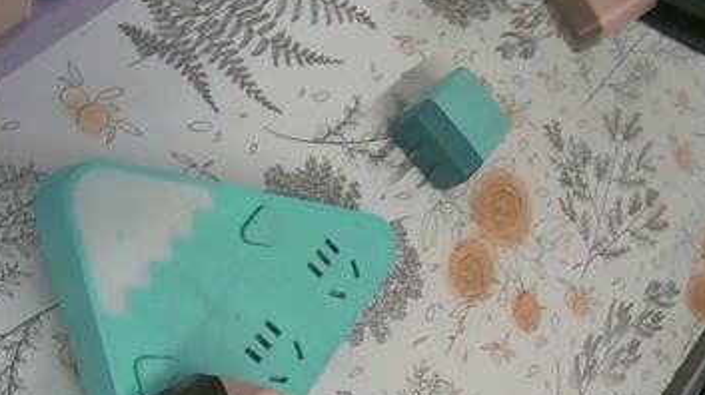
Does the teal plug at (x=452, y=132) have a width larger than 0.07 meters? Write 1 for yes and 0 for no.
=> 0
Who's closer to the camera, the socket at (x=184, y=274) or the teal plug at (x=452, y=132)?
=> the socket
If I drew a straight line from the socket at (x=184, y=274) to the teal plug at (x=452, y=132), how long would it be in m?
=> 0.149 meters
